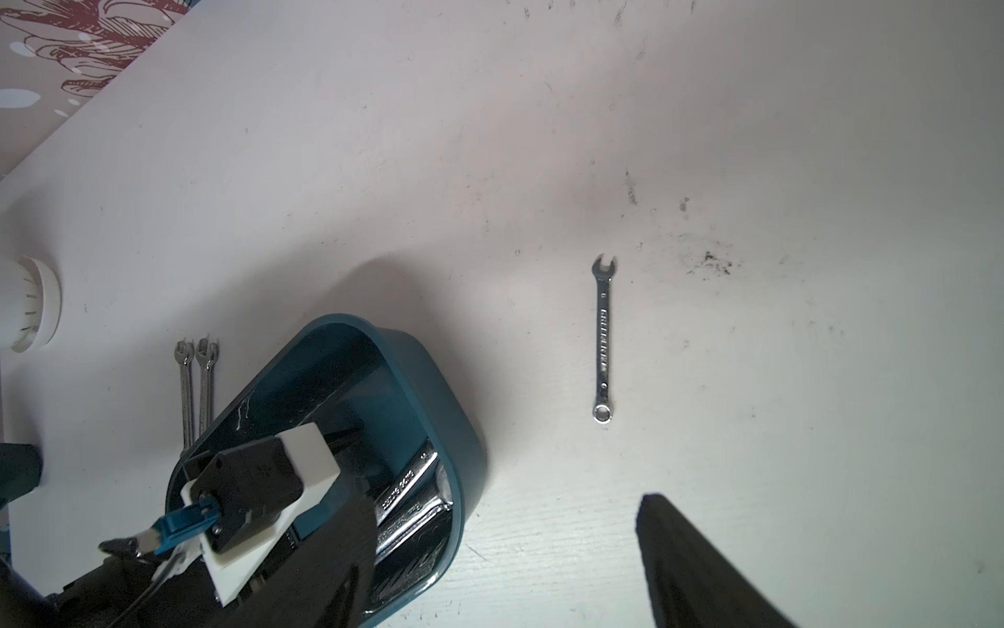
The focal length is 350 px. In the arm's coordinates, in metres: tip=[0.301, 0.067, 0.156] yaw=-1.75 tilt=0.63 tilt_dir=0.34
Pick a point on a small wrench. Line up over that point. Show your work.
Small wrench: at (604, 273)
Going straight down, the gripper lands at: (580, 410)
Offset right in the image ≈ 0.016 m
Offset up in the image ≈ 0.083 m
Image right, in the arm's axes = (cos(yaw), sin(yaw)) = (cos(-1.75), sin(-1.75)) = (-0.178, -0.984)
Image up, in the arm's axes = (-sin(yaw), cos(yaw)) = (0.984, -0.178)
Move = offset right × image right + offset up × image up = 0.016 × (-0.178, -0.984) + 0.083 × (0.984, -0.178) = (0.079, -0.031) m
New position = tip + move = (0.301, 0.067) + (0.079, -0.031) = (0.380, 0.036) m
Length of the move = √(0.079² + (-0.031)²) = 0.085 m
Already lined up (within 0.02 m)? 0.085 ≥ 0.02, so no
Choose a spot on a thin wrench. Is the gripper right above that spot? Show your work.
Thin wrench: at (207, 351)
Going straight down, the gripper lands at: (580, 410)
Offset right in the image ≈ -0.375 m
Offset up in the image ≈ 0.028 m
Image right, in the arm's axes = (cos(yaw), sin(yaw)) = (cos(-1.75), sin(-1.75)) = (-0.178, -0.984)
Image up, in the arm's axes = (-sin(yaw), cos(yaw)) = (0.984, -0.178)
Move = offset right × image right + offset up × image up = -0.375 × (-0.178, -0.984) + 0.028 × (0.984, -0.178) = (0.094, 0.364) m
New position = tip + move = (0.301, 0.067) + (0.094, 0.364) = (0.395, 0.431) m
Length of the move = √(0.094² + 0.364²) = 0.376 m
Lined up (within 0.02 m)? 0.376 ≥ 0.02, so no
